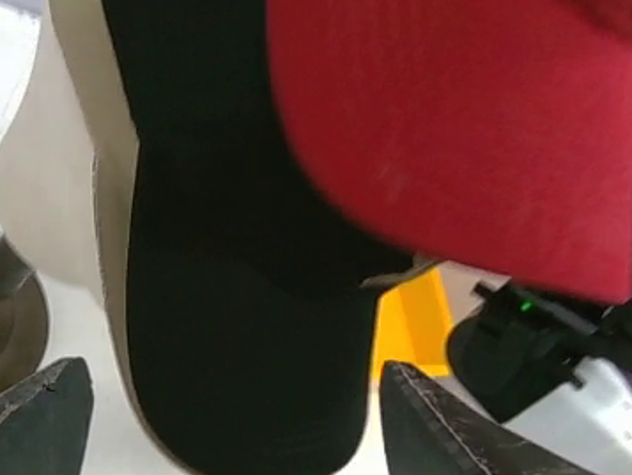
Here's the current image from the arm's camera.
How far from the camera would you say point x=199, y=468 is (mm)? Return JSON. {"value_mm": 243}
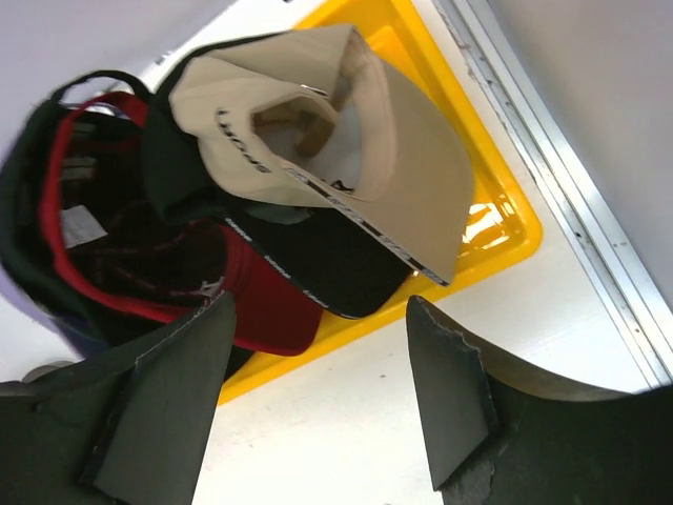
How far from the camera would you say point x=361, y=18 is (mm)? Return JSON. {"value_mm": 340}
